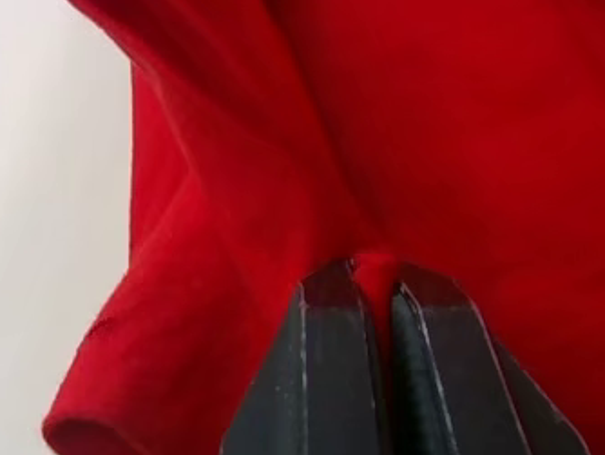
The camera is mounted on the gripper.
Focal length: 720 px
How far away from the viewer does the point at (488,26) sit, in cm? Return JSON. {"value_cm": 12.2}
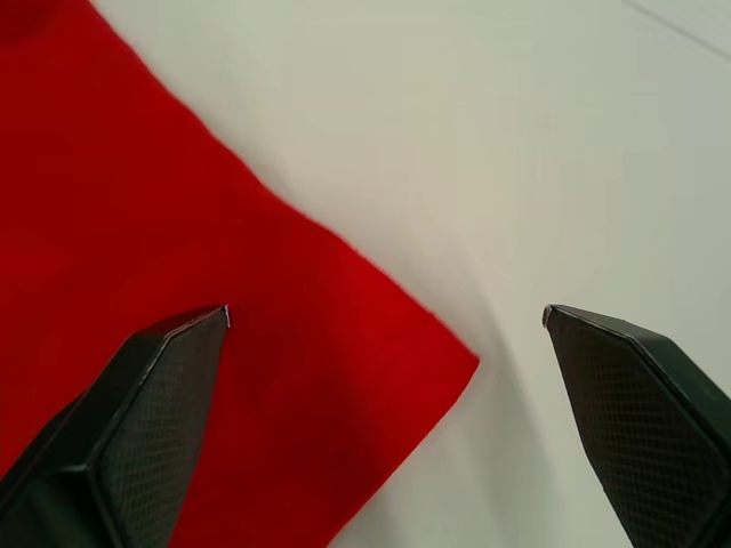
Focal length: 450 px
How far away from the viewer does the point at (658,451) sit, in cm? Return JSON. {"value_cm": 6.2}
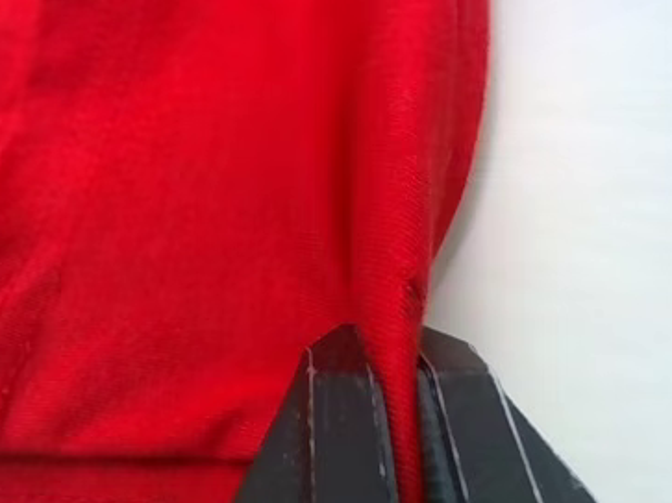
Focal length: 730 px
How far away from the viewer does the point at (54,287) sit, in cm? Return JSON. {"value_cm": 11.0}
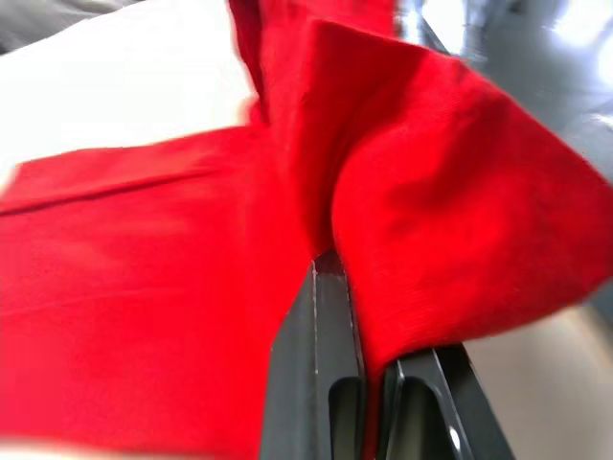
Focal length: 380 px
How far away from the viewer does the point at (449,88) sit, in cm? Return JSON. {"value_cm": 7.9}
